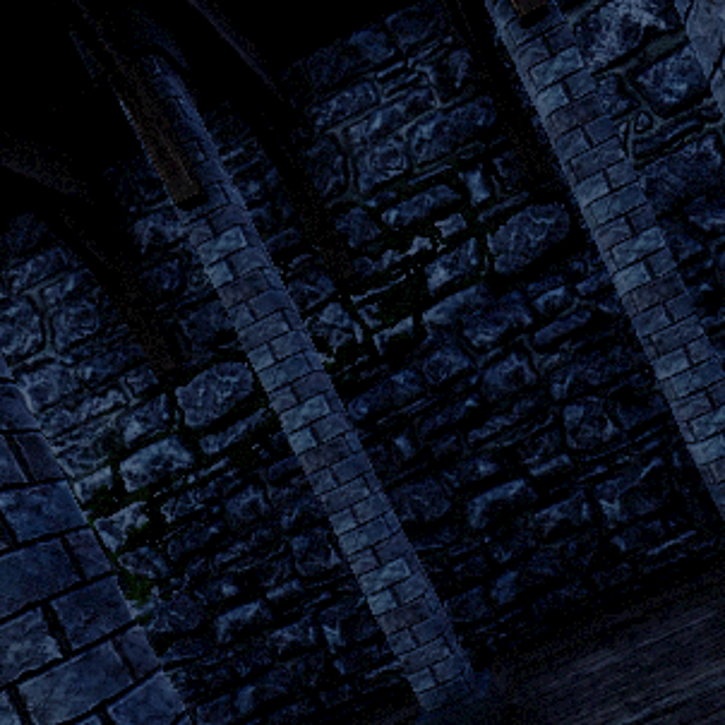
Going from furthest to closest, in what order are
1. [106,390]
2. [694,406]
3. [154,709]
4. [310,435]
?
[106,390]
[310,435]
[694,406]
[154,709]

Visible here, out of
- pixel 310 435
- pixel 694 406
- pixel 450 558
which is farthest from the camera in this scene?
pixel 450 558

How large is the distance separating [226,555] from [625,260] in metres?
5.18

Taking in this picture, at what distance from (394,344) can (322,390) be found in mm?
2584

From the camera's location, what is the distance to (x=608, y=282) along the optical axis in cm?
693

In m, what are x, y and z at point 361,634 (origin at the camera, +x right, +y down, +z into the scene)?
(0.00, 2.68, 7.34)

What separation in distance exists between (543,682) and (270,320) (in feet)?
11.1

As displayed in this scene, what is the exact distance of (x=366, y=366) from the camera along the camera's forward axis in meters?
7.90

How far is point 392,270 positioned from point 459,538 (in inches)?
107

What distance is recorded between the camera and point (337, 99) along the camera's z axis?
8087 millimetres

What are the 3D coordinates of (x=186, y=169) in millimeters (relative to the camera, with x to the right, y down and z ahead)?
(-1048, -1171, 5420)

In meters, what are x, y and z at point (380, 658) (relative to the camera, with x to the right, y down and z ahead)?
(0.18, 2.91, 7.26)

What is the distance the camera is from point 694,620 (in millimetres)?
5223

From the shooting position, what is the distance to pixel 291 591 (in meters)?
7.75

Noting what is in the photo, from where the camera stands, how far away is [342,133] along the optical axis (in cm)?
806

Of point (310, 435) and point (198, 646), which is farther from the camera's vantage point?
point (198, 646)

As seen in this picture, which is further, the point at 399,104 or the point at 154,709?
the point at 399,104

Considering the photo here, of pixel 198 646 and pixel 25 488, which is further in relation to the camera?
pixel 198 646

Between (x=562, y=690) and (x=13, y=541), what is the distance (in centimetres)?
437

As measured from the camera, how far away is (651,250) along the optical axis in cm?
481

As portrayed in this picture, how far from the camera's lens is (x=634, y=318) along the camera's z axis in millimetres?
4882

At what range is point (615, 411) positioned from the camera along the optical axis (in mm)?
6765

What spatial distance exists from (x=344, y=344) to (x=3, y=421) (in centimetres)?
574
